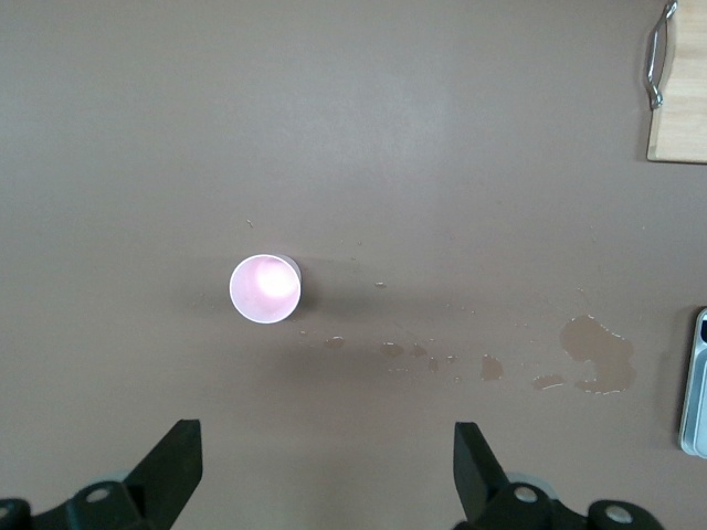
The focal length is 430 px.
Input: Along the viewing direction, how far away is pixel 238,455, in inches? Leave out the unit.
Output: 22.8
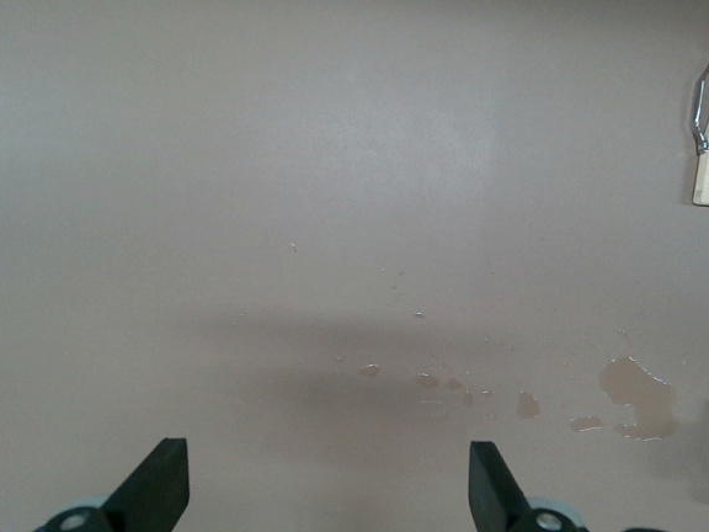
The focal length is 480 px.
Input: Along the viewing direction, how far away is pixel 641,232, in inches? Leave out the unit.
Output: 22.8
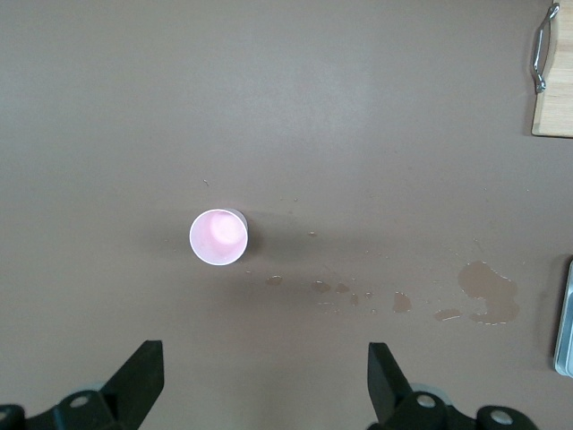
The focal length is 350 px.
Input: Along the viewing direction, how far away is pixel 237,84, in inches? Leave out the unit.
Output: 19.7
